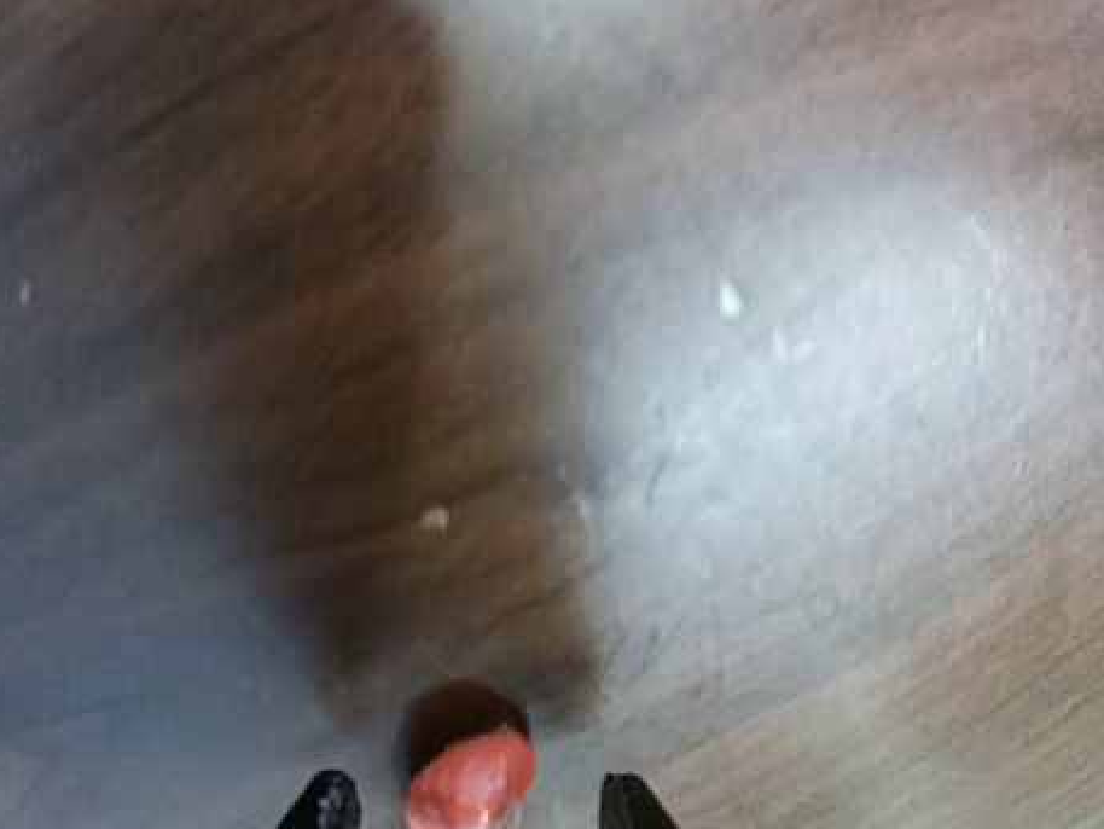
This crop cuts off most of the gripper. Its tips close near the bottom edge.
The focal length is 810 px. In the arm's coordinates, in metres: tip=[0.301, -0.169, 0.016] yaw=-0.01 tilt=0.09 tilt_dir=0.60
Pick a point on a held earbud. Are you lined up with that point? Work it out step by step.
Held earbud: at (469, 801)
Going straight down, the gripper lands at: (476, 784)
Offset right in the picture ≈ -0.001 m
Offset up in the picture ≈ -0.003 m
Picture right, in the arm's axes = (cos(yaw), sin(yaw)) = (cos(-0.01), sin(-0.01)) = (1.000, -0.010)
Picture up, in the arm's axes = (-sin(yaw), cos(yaw)) = (0.010, 1.000)
Move = offset right × picture right + offset up × picture up = -0.001 × (1.000, -0.010) + (-0.003) × (0.010, 1.000) = (-0.001, -0.003) m
New position = tip + move = (0.301, -0.169) + (-0.001, -0.003) = (0.300, -0.172) m
Length of the move = √((-0.001)² + (-0.003)²) = 0.003 m
Lined up (within 0.02 m)? 0.003 < 0.02, so yes
